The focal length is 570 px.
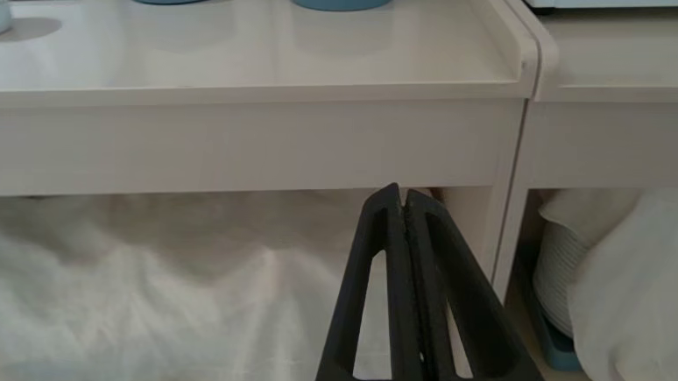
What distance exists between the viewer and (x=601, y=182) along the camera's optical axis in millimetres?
529

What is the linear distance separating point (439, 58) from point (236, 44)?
0.621 feet

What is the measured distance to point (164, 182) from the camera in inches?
20.81

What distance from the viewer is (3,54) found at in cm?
54.0

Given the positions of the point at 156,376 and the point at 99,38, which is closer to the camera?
the point at 99,38

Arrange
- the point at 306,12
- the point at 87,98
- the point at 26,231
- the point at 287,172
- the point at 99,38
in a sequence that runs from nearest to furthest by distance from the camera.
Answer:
1. the point at 87,98
2. the point at 287,172
3. the point at 99,38
4. the point at 306,12
5. the point at 26,231

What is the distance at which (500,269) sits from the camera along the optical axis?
0.589 metres

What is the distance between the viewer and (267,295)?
732mm

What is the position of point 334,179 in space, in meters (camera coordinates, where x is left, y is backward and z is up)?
(0.004, -0.527, 0.010)

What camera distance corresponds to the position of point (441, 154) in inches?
20.16

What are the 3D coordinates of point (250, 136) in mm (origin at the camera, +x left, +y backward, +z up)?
(75, -498, 47)

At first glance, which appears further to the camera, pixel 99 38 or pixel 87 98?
pixel 99 38

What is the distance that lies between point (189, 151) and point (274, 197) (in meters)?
0.319

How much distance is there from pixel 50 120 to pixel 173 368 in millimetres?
424

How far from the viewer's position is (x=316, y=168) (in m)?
0.520

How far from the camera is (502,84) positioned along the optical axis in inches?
18.37

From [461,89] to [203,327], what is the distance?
0.476m

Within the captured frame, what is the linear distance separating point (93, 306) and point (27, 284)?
0.098 m

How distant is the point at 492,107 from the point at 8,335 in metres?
0.698

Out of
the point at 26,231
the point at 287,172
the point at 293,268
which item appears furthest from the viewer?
the point at 26,231

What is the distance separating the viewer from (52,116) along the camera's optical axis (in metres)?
0.484

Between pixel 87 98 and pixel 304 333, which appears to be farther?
pixel 304 333

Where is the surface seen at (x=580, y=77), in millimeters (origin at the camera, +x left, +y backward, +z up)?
(-201, -476, 94)
